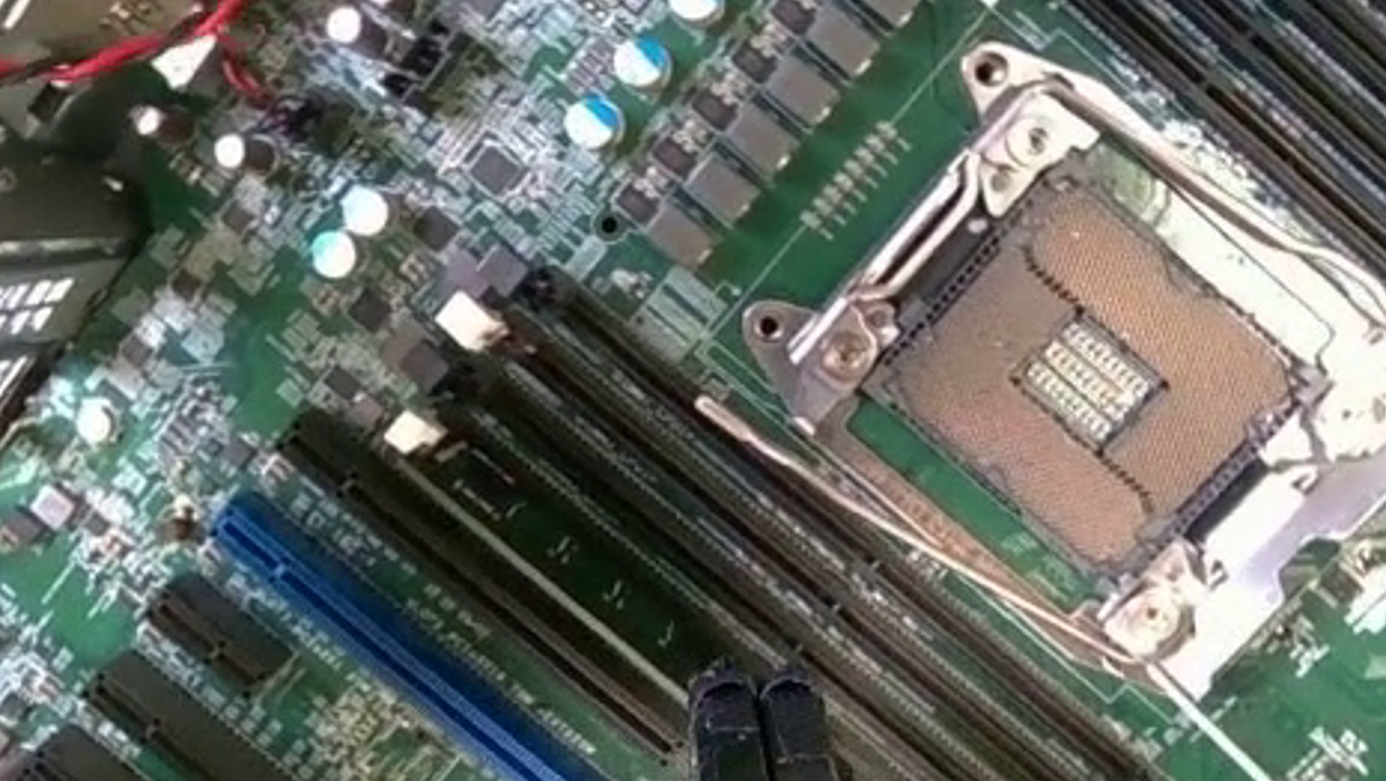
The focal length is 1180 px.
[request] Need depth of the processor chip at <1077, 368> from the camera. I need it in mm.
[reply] 198 millimeters.
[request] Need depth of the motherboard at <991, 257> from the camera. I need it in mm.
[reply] 195 millimeters.
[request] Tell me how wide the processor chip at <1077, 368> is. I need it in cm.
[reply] 5.8 centimeters.
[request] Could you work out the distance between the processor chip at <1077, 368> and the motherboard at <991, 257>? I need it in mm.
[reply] 24 millimeters.
